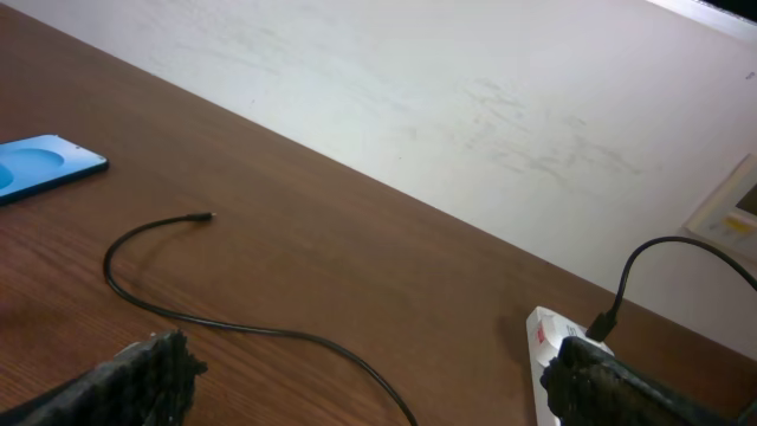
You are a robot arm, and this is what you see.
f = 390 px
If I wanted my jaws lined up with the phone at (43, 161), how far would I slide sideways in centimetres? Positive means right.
-32.0
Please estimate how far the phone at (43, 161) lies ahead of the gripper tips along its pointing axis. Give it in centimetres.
27.7
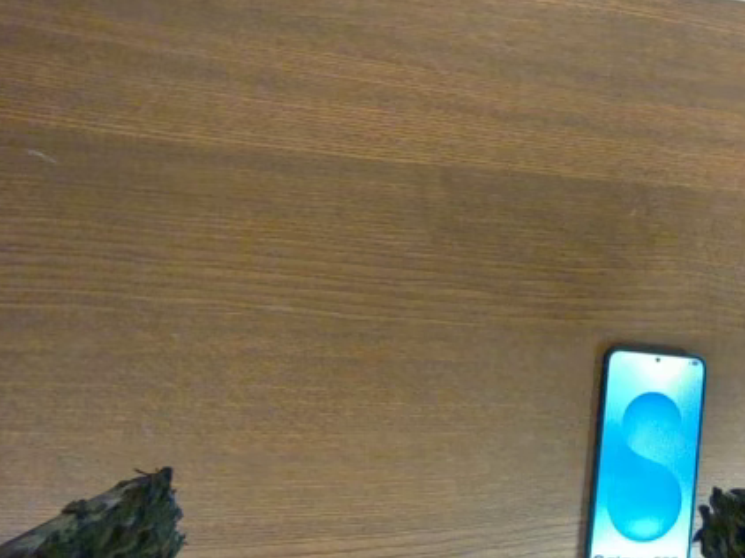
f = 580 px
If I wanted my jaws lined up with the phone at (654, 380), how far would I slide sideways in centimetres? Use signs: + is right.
14.0
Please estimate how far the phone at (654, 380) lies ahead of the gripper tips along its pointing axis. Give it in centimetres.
26.6
